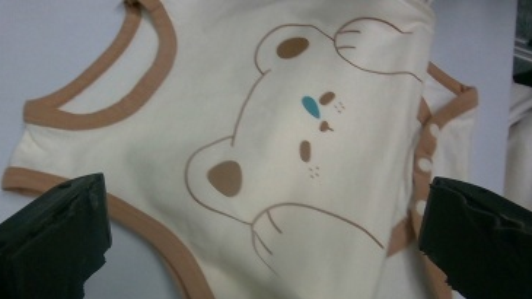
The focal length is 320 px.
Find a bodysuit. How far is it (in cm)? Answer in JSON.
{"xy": [270, 149], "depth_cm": 19.6}
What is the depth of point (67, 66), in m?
0.217
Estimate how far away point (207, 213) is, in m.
0.179
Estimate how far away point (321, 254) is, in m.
0.173
